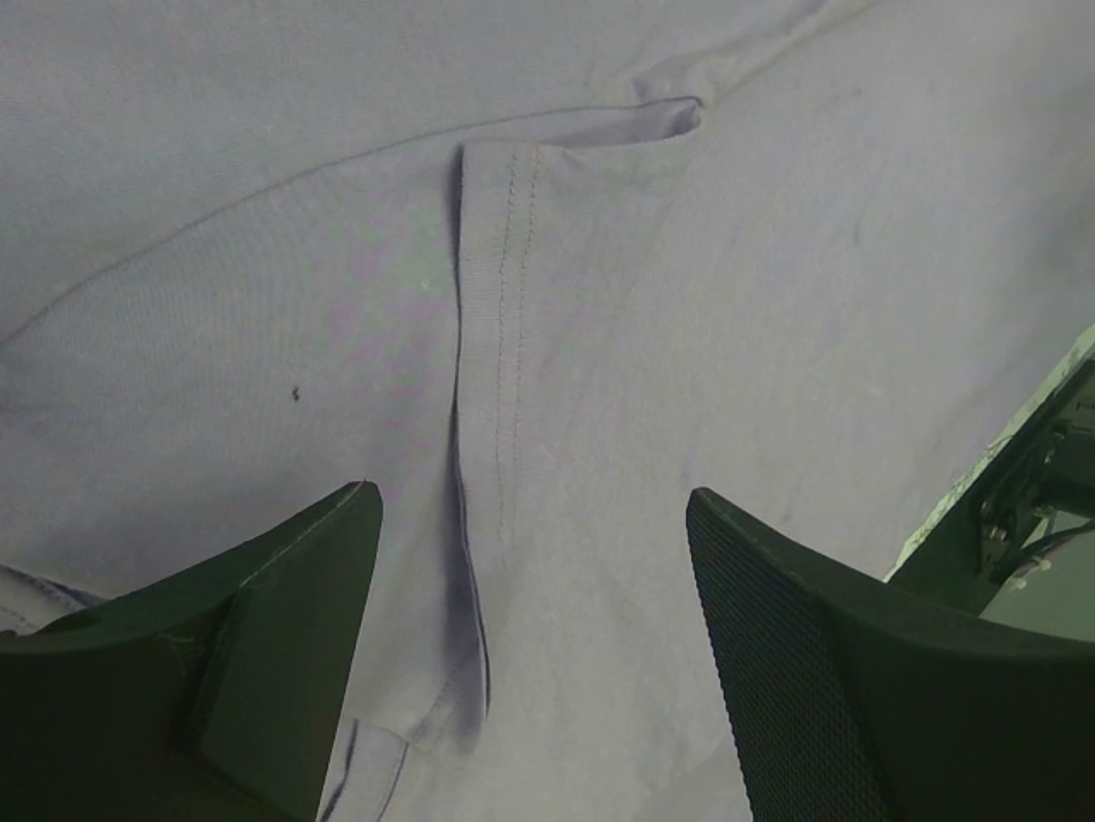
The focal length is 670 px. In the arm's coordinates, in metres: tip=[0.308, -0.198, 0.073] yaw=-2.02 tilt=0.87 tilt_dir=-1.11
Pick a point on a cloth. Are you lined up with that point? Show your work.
Cloth: pixel (534, 266)
Spot straight below the gripper: (414, 442)
Offset right in the picture ≈ 0.035 m
Offset up in the picture ≈ 0.049 m
Picture right, in the arm's axes = (cos(yaw), sin(yaw)) = (cos(-2.02), sin(-2.02)) = (-0.434, -0.901)
Picture up, in the arm's axes = (-sin(yaw), cos(yaw)) = (0.901, -0.434)
Move = offset right × picture right + offset up × picture up = 0.035 × (-0.434, -0.901) + 0.049 × (0.901, -0.434) = (0.029, -0.053) m
New position = tip + move = (0.308, -0.198) + (0.029, -0.053) = (0.337, -0.251) m
Length of the move = √(0.029² + (-0.053)²) = 0.060 m
Lined up (within 0.02 m)? 0.060 ≥ 0.02, so no
